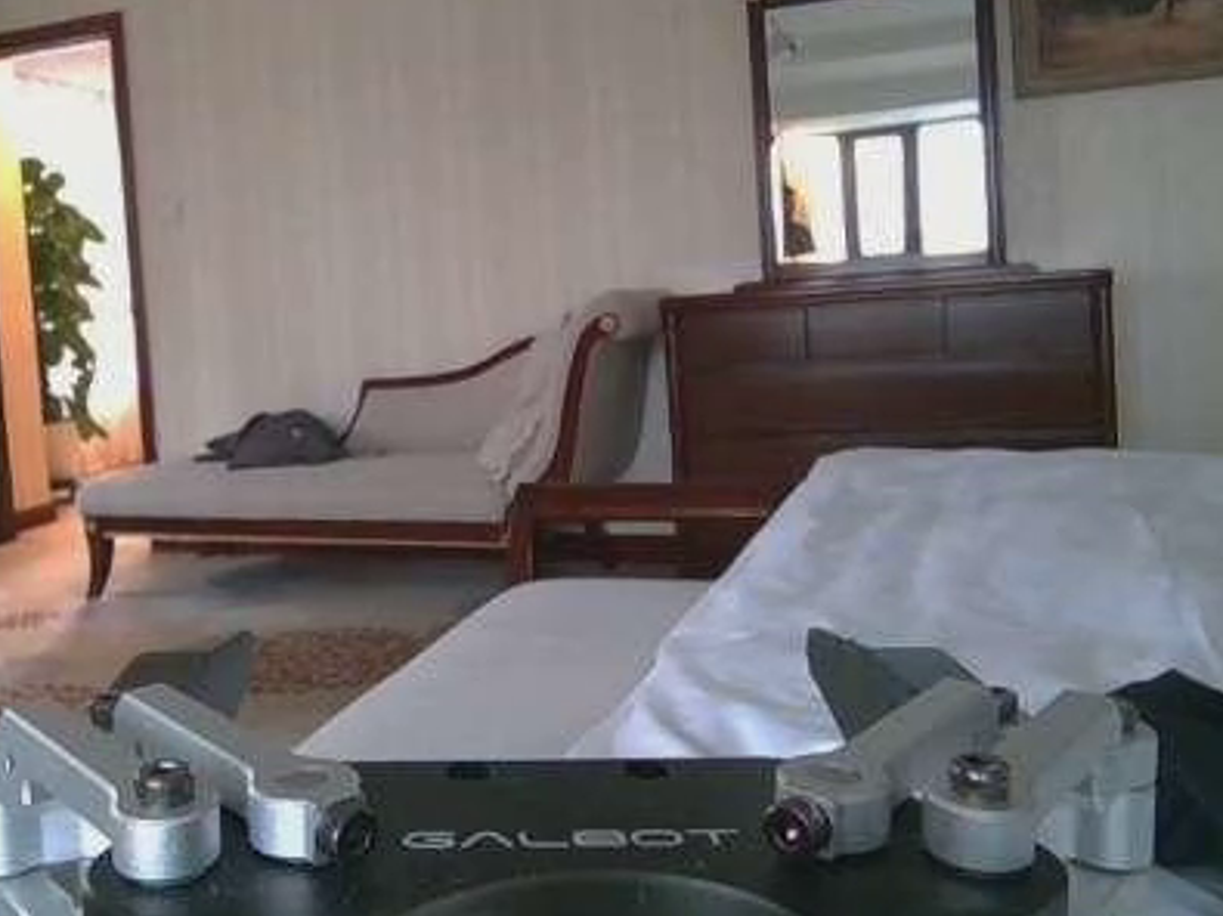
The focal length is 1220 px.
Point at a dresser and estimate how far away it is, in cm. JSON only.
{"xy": [787, 372], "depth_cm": 338.4}
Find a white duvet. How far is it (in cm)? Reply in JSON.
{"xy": [1063, 567], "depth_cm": 113.2}
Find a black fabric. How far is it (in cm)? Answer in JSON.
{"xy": [280, 437], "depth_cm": 413.8}
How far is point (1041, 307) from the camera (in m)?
3.136
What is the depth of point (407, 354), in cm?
429.5
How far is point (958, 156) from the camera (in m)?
3.575
